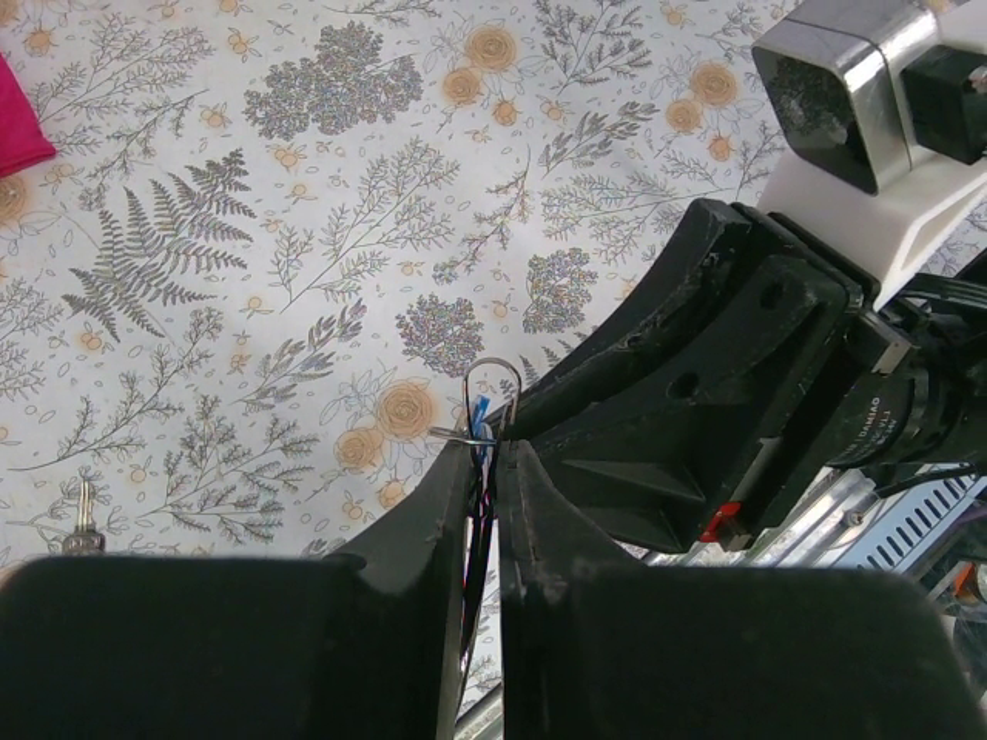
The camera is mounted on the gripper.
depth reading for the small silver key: 15 inches
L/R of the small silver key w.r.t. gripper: left
